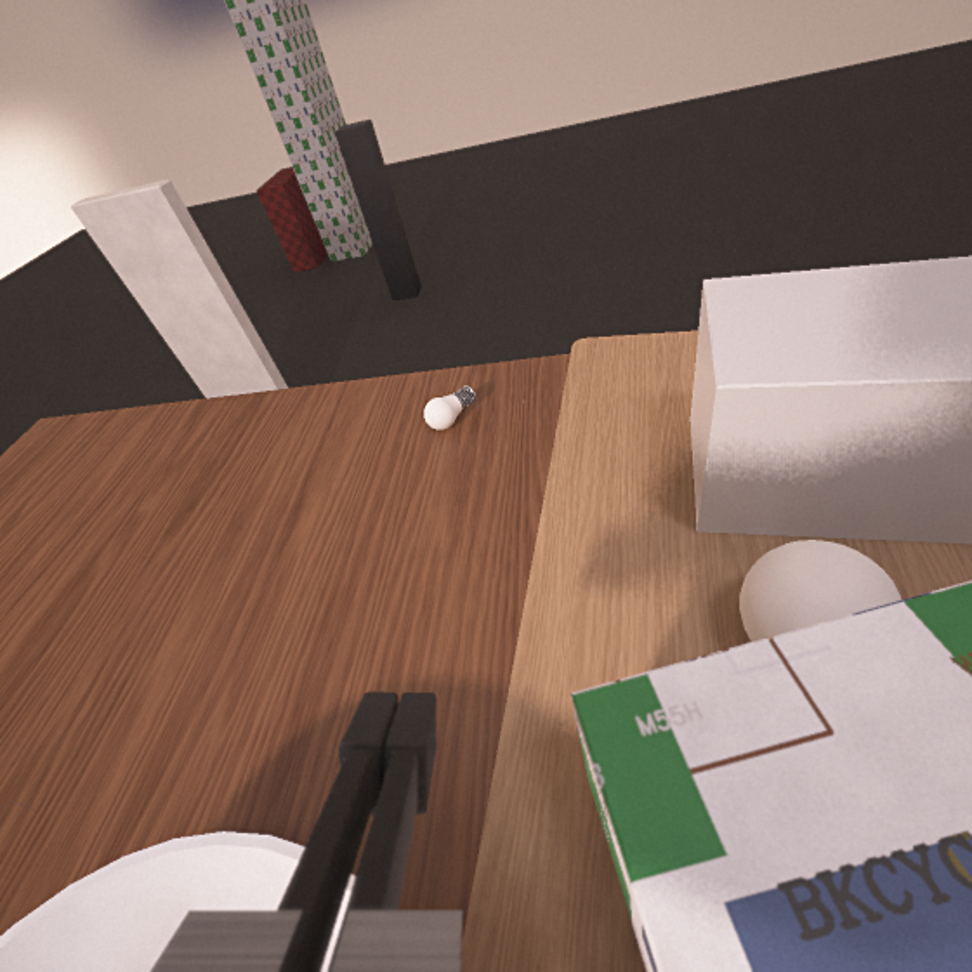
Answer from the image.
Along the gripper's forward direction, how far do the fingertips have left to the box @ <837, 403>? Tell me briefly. 1.9 inches.
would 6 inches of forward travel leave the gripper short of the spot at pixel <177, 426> Yes.
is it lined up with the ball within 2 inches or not No.
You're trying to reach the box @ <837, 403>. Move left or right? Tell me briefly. Hmm, right.
